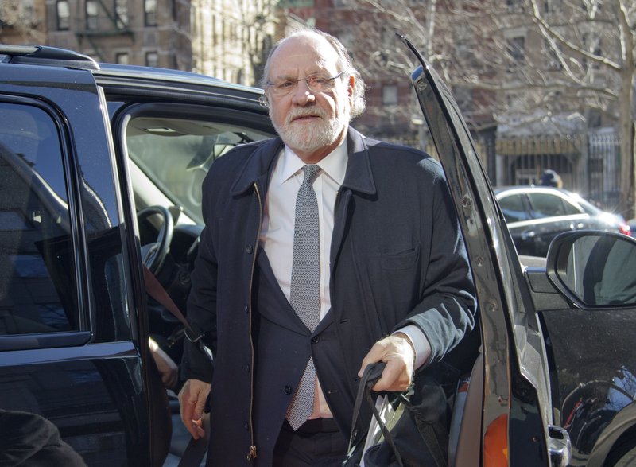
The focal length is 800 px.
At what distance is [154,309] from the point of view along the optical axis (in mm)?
3568

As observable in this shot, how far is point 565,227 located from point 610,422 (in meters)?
9.03

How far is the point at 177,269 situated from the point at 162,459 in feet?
4.64

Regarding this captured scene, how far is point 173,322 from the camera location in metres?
3.52

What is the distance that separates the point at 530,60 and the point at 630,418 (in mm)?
19154

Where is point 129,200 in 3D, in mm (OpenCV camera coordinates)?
(-524, -93, 2209)

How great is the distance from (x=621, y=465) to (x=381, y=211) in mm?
1068

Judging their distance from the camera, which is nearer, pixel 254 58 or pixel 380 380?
pixel 380 380

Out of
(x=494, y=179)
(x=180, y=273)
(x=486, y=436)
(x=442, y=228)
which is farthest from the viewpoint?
(x=494, y=179)

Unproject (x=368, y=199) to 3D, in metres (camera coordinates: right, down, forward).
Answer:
(0.14, -0.10, 2.26)

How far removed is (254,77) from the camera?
3091 centimetres

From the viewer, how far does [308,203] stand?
2354 mm

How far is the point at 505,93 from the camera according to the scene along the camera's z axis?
2723 centimetres

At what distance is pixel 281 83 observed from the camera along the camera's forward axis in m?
2.40

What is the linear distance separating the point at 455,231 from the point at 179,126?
4.95ft

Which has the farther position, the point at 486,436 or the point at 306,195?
the point at 306,195

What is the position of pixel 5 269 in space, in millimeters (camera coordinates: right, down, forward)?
(-742, 85, 1888)

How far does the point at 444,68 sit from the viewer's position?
66.3 feet

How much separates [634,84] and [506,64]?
329 centimetres

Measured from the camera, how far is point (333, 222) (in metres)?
2.31

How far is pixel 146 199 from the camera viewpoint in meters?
4.13

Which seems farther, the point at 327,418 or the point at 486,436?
the point at 327,418

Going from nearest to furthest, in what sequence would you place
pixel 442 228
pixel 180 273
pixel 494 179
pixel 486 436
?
pixel 486 436 < pixel 442 228 < pixel 180 273 < pixel 494 179
